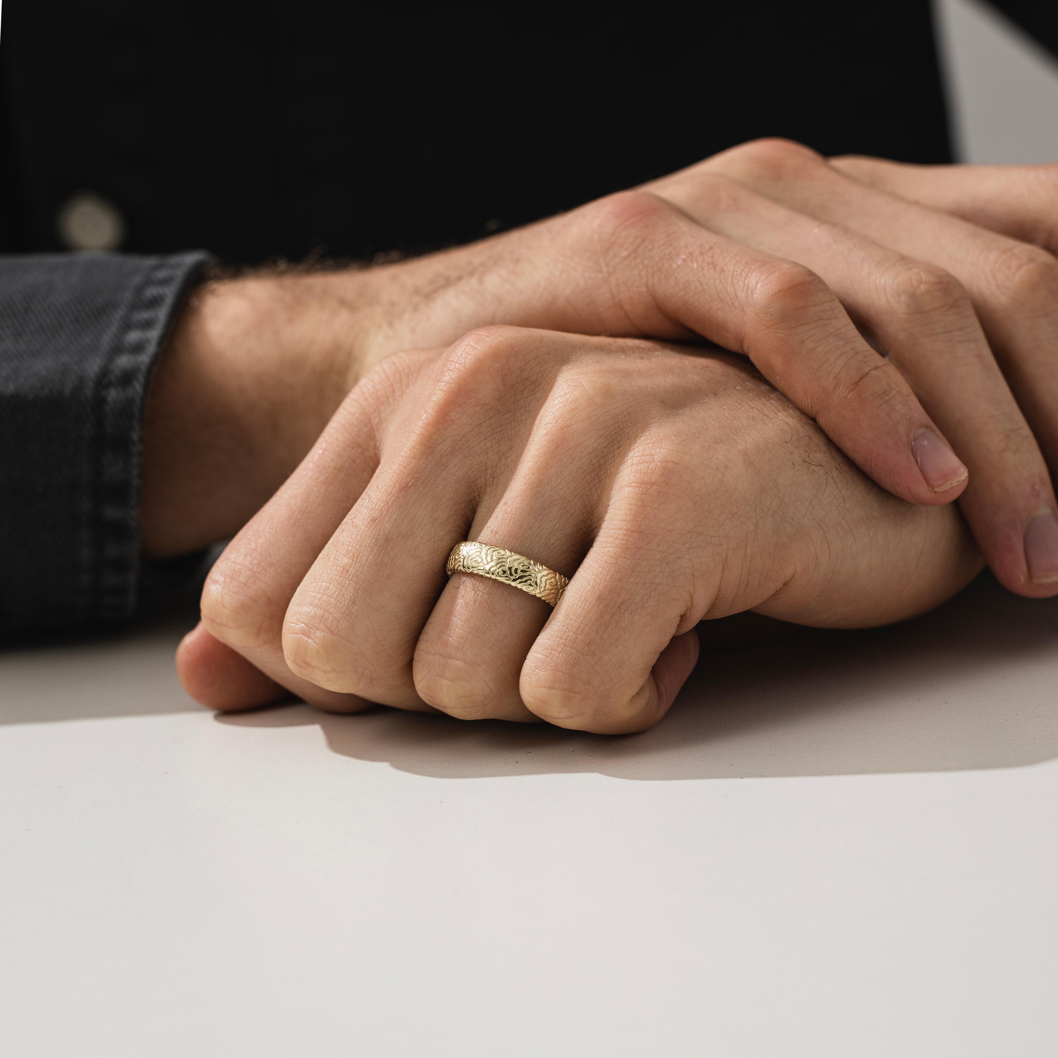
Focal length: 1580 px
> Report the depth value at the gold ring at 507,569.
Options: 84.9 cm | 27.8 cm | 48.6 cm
27.8 cm
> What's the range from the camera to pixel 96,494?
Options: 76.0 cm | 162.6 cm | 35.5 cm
35.5 cm
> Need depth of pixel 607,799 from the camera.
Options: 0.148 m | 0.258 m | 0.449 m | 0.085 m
0.258 m
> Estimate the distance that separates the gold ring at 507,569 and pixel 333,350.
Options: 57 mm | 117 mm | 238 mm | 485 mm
117 mm
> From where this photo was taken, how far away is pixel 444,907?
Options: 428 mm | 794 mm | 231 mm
231 mm
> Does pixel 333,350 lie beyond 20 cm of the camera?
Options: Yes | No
Yes
